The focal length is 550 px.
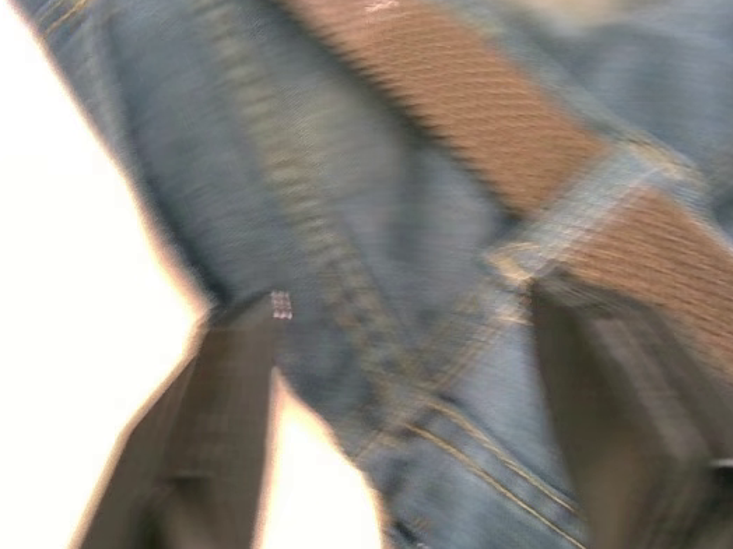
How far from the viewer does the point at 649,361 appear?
0.066 metres

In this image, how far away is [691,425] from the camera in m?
0.060

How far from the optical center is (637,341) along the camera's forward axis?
6.9 cm

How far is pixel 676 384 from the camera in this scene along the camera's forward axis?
0.063 m

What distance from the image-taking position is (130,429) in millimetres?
68

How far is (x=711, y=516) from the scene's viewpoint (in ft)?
0.196
